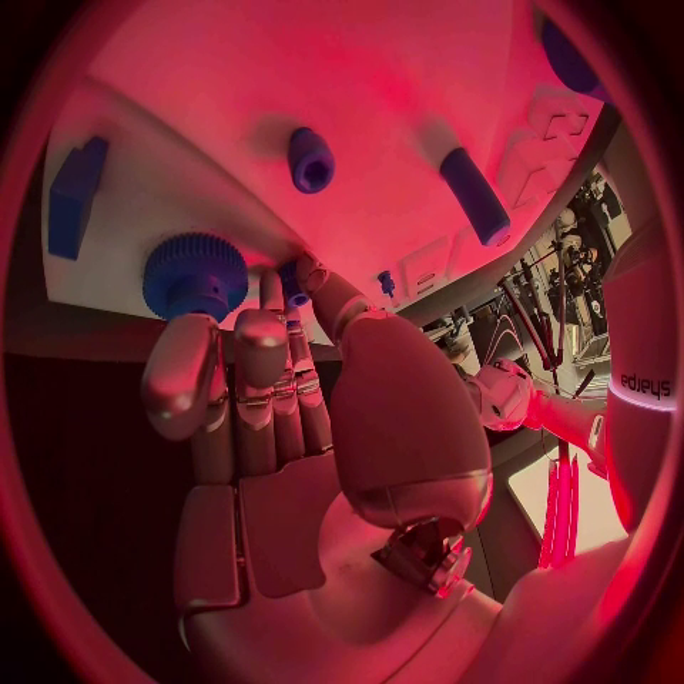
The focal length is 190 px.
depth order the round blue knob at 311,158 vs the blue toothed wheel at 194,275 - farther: blue toothed wheel
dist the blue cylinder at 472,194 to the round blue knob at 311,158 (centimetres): 7.1
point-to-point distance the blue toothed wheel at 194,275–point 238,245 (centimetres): 2.7
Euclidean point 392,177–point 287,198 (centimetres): 5.0
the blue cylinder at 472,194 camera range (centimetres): 6.3
